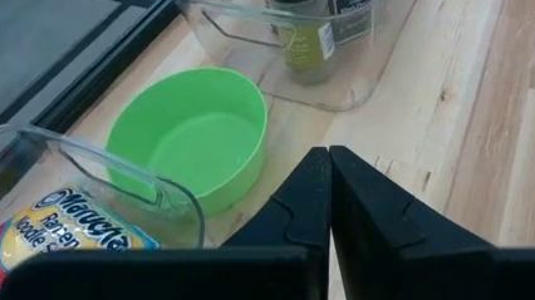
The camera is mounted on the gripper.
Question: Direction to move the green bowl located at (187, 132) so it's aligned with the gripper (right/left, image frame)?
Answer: Right.

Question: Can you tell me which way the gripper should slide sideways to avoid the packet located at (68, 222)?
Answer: Right.

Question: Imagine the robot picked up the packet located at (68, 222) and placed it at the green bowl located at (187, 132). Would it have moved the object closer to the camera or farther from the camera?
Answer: Farther.

